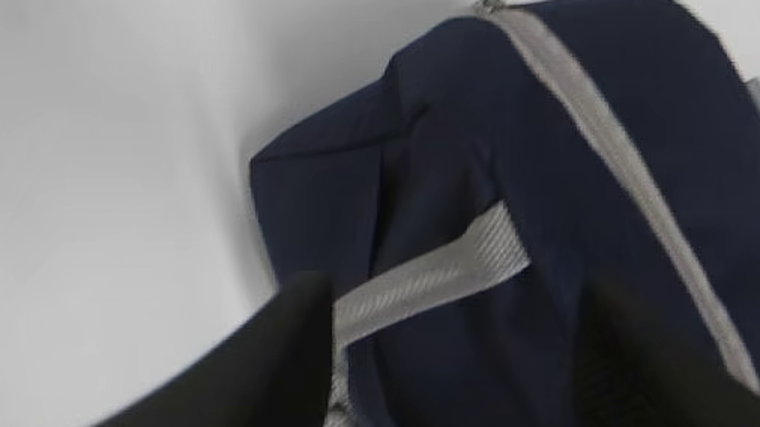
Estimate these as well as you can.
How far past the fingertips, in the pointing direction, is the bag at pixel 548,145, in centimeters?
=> 11.9
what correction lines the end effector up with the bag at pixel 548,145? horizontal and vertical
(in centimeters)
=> right 2.7, then up 0.2
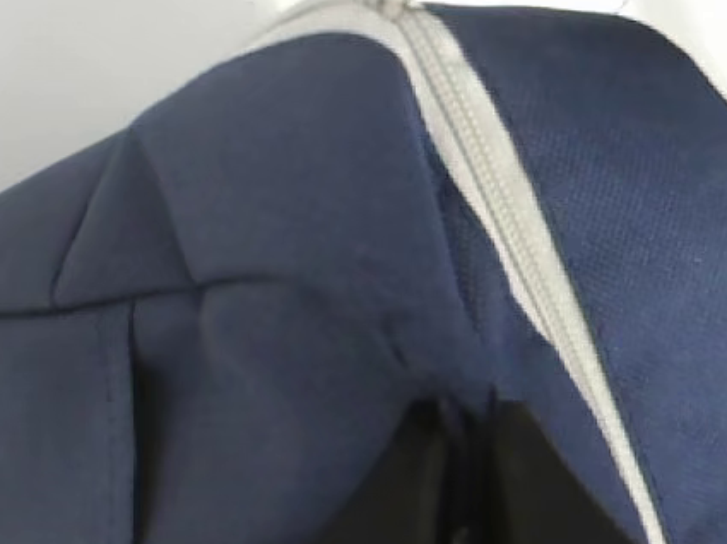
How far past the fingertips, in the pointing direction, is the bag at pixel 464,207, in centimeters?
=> 1.7
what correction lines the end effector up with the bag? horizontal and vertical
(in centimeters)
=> left 0.2, then up 4.4
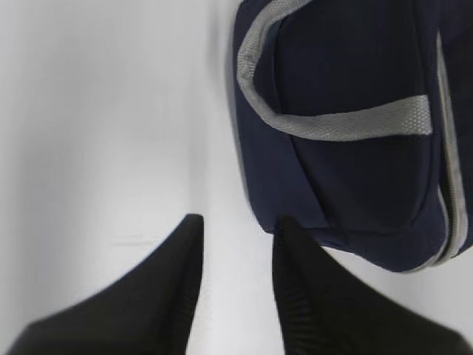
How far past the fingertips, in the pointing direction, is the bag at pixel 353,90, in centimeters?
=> 12.4
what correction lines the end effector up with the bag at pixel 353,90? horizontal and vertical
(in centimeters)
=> right 6.7, then up 3.9
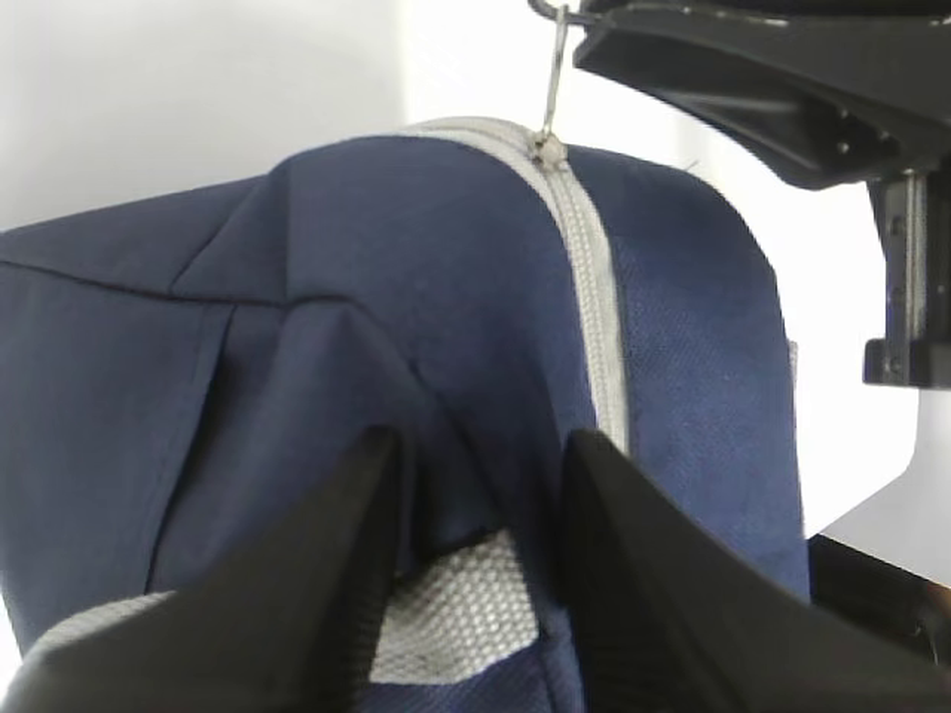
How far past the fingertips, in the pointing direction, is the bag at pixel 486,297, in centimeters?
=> 1.5
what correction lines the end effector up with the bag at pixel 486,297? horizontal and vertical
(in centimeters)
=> left 0.1, then up 3.8
